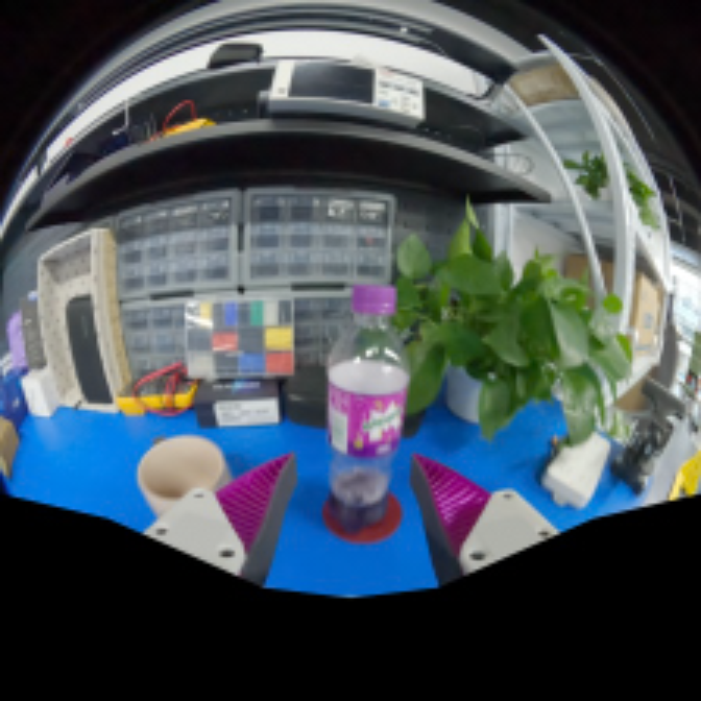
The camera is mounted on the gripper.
Comparing pixel (x=383, y=330) with pixel (x=201, y=420), the nearer to the camera is pixel (x=383, y=330).
Seen from the camera, of pixel (x=201, y=430) and pixel (x=530, y=258) the further one is pixel (x=530, y=258).
Looking through the camera, pixel (x=183, y=248) is about 15.7 inches away.
The depth gap between pixel (x=536, y=439) and the farther pixel (x=217, y=270) is 2.4 inches.
The distance separating pixel (x=217, y=270) and pixel (x=530, y=258) is roughly 39.1 inches.
